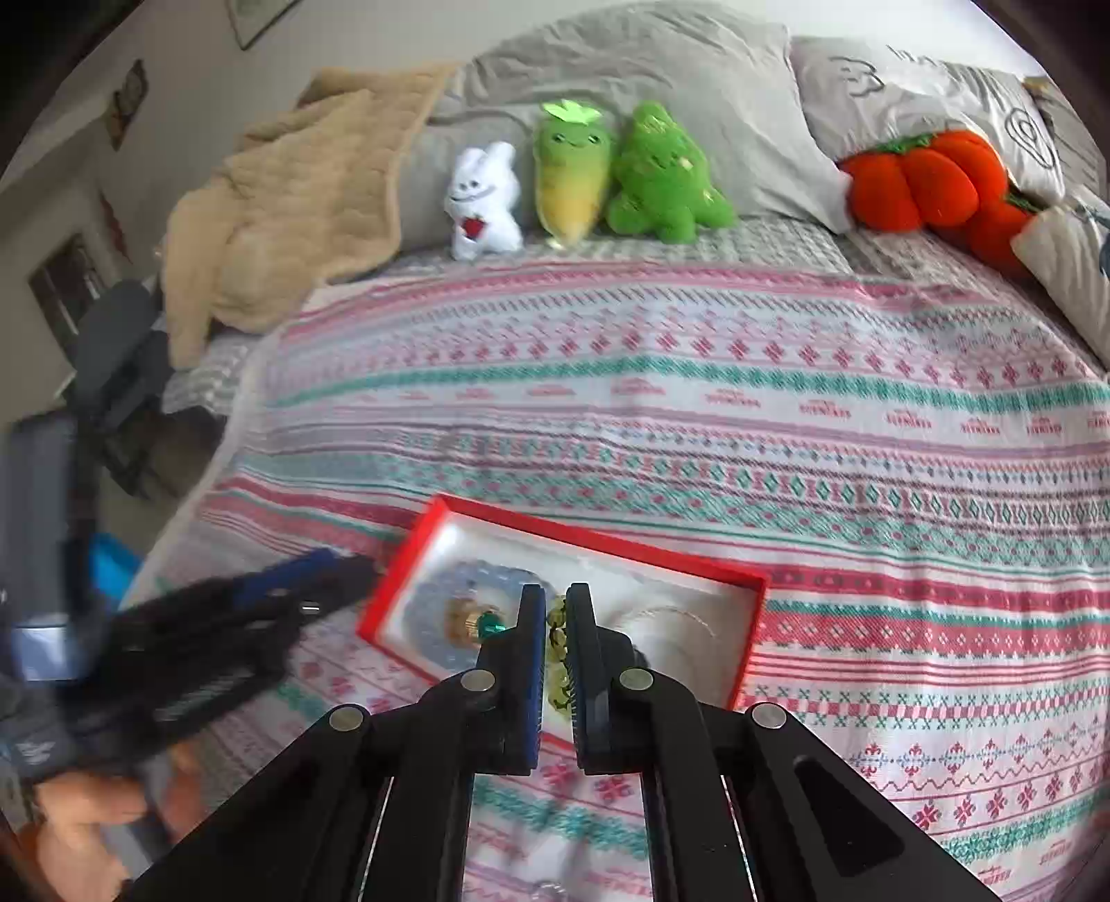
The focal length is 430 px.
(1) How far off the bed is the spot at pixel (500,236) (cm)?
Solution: 2.4 cm
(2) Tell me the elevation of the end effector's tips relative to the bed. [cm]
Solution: 9.2 cm
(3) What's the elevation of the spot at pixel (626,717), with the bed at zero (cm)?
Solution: 12.9 cm
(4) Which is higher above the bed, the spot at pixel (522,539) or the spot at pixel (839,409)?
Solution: the spot at pixel (522,539)
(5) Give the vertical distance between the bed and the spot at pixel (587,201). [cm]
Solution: 4.9 cm
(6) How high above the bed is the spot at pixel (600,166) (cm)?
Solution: 9.3 cm
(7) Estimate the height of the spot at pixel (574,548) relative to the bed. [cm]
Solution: 3.4 cm
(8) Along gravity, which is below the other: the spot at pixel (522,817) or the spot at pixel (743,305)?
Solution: the spot at pixel (522,817)
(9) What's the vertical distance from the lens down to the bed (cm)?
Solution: 21.5 cm
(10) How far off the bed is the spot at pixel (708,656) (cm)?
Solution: 3.5 cm
